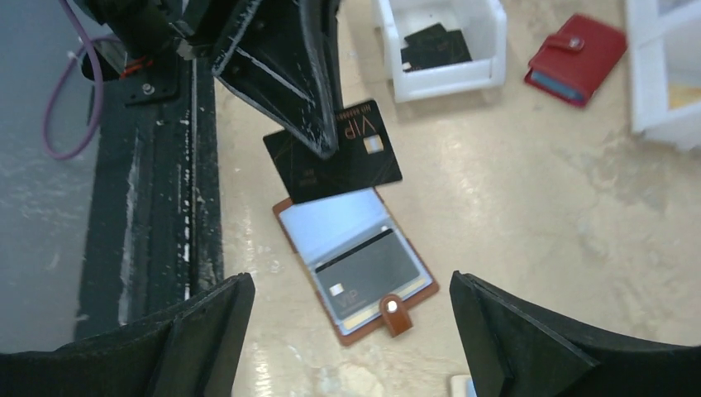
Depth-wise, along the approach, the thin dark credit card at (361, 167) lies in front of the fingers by 0.090 m.
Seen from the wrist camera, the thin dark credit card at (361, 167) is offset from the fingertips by 0.005 m to the right.
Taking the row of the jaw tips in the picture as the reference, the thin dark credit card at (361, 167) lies above it.
